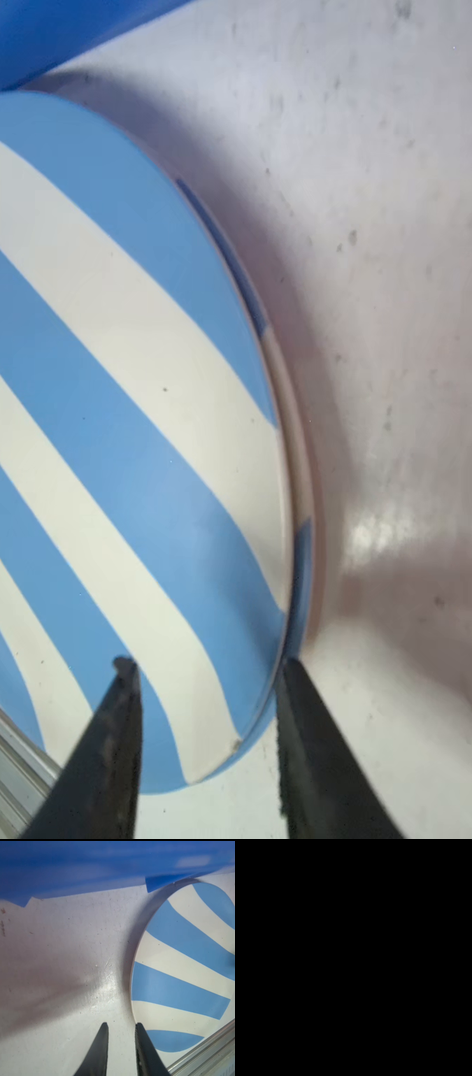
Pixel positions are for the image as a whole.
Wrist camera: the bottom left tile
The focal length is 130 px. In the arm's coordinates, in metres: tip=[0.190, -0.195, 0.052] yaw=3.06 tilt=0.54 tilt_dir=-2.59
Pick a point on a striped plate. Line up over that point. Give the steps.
Striped plate: at (186, 966)
Where the gripper would land: (101, 1003)
Error right in the image: about 0.106 m
Error up in the image: about 0.028 m
Image right, in the arm's axes = (cos(yaw), sin(yaw)) = (cos(3.06), sin(3.06)) = (-0.997, 0.082)
Image up, in the arm's axes = (-sin(yaw), cos(yaw)) = (-0.082, -0.997)
Move = error right * image right + error up * image up = 0.106 * (-0.997, 0.082) + 0.028 * (-0.082, -0.997) = (-0.108, -0.019) m
Target = tip + move = (0.190, -0.195) + (-0.108, -0.019) = (0.082, -0.214) m
Length of the move = sqrt((-0.108)^2 + (-0.019)^2) = 0.110 m
Lined up already (within 0.02 m)? 0.110 >= 0.02, so no
